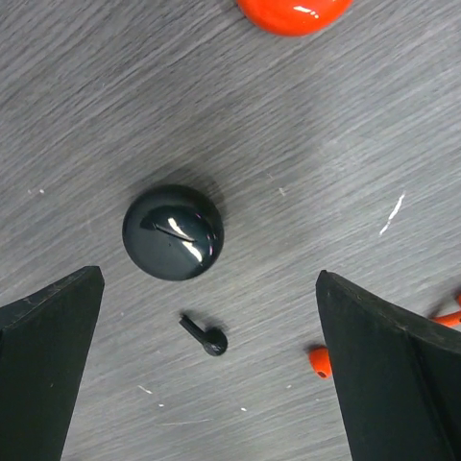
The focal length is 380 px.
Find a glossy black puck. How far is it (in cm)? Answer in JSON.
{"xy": [173, 230], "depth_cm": 17.2}
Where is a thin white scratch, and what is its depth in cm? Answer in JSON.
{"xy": [400, 202], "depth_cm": 18.1}
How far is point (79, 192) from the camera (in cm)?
18.8
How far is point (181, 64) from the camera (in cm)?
15.9
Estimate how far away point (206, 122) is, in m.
0.169
